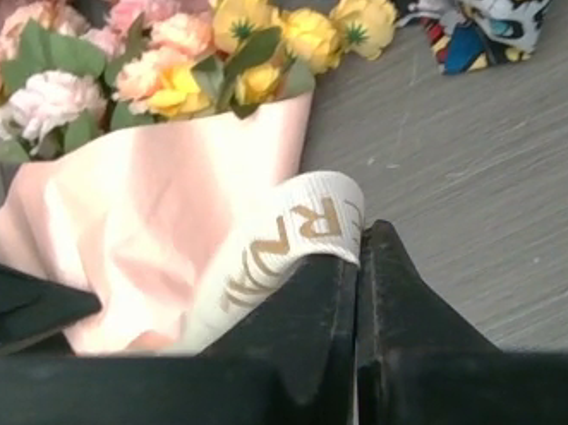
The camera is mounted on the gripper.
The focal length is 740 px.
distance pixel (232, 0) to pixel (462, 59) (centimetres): 18.7
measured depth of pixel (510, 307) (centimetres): 48.3
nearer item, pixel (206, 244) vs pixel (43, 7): pixel (206, 244)
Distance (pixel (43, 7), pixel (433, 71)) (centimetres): 34.7
